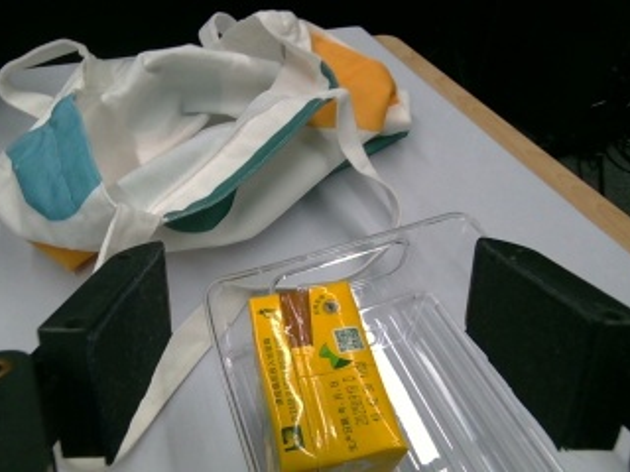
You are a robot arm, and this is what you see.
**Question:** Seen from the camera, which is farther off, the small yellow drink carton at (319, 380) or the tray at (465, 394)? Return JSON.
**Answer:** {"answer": "tray"}

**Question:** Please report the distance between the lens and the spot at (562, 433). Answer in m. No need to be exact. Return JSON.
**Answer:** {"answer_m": 0.07}

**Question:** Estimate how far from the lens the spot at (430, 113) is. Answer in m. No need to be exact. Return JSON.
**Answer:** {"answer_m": 0.48}

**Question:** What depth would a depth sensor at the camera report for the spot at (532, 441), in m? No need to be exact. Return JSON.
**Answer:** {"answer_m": 0.25}

